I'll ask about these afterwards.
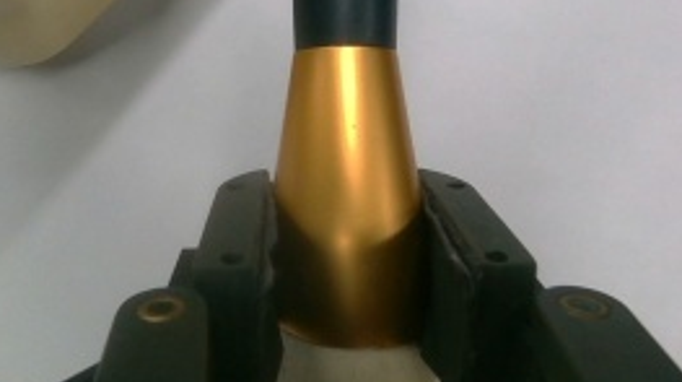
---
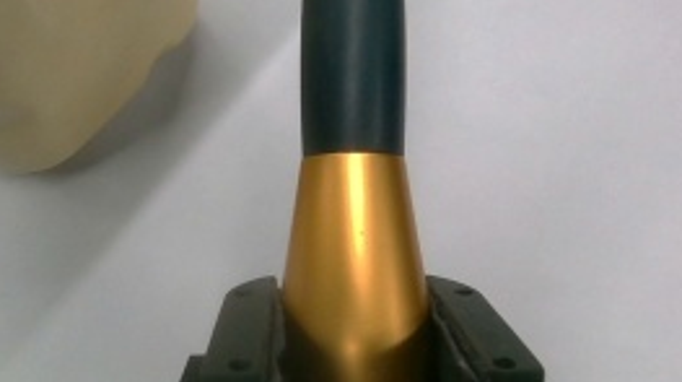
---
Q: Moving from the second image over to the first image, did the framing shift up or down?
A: Down.
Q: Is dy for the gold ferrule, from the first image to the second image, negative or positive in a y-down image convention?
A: Positive.
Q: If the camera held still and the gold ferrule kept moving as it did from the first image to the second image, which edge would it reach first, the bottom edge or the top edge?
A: The bottom edge.
